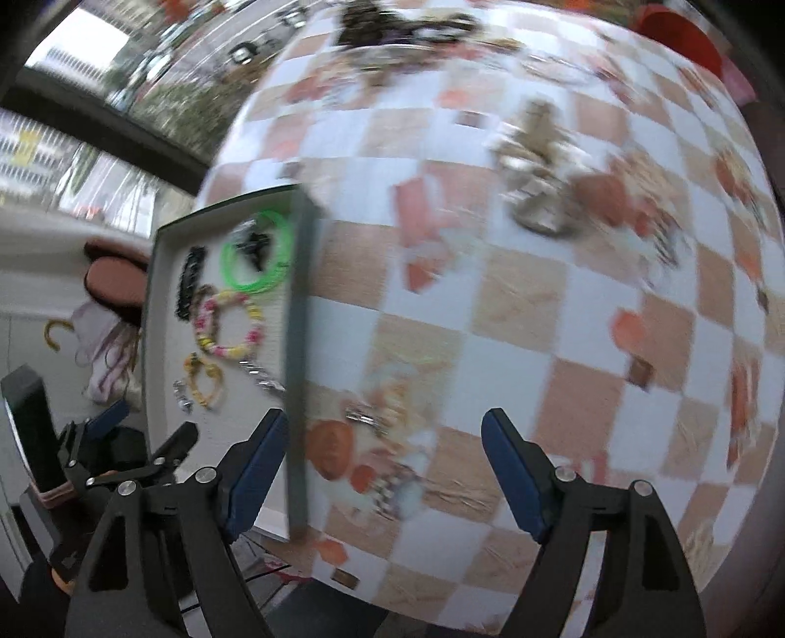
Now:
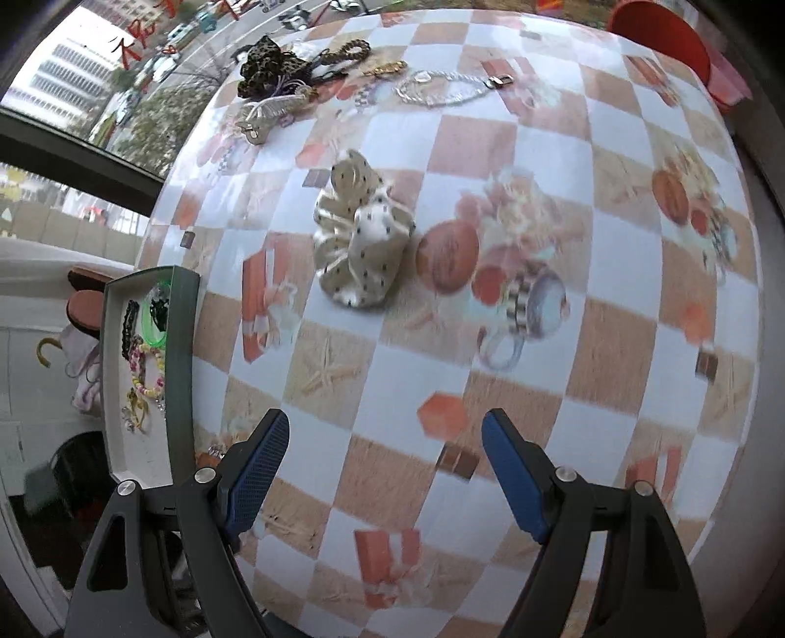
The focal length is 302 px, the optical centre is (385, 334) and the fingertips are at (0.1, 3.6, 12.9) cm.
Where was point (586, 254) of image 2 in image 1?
[689, 212]
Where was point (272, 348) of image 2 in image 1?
[452, 275]
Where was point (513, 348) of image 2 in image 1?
[663, 274]
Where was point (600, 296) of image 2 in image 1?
[702, 242]
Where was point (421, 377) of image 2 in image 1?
[608, 296]
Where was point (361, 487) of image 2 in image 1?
[559, 412]
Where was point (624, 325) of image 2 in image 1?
[718, 264]
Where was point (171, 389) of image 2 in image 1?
[290, 335]
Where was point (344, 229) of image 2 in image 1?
[534, 162]
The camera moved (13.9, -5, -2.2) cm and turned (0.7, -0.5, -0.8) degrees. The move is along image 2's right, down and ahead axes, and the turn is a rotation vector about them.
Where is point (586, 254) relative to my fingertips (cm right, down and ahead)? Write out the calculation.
In image 1: (689, 212)
Lens distortion: too large to triangulate
Depth by eye ≈ 16.4 cm
Right of the camera ≈ 13.4 cm
Down from the camera ≈ -5.3 cm
From the fingertips = (right, down, depth) - fingertips = (13.4, -5.3, 16.4) - (0.1, 3.6, 12.9) = (13.3, -8.9, 3.5) cm
If I closed now, would that point be between the fingertips? no
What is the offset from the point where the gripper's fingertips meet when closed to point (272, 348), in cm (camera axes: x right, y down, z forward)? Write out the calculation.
In image 1: (452, 275)
Lens distortion: small
Corrected for the turn = (452, 275) rotated by (-0.7, 0.5, 0.8) degrees = (455, 280)
Shift in x = 455 - 272 = 183 px
Pixels from centre = 455 - 385 = 70 px
Depth = (focal length × move right - pixels from centre × move ahead) / shift = (302 × 13.9 - 70 × (-2.2)) / 183 = (4197.8 - (-154)) / 183 = 4351.8 / 183 = 23.8 cm
Right of the camera ≈ -9.3 cm
Down from the camera ≈ 1.1 cm
From the fingertips = (right, down, depth) - fingertips = (-9.3, 1.1, 23.8) - (0.1, 3.6, 12.9) = (-9.4, -2.5, 10.9) cm
If I closed now, would that point be between the fingertips? no
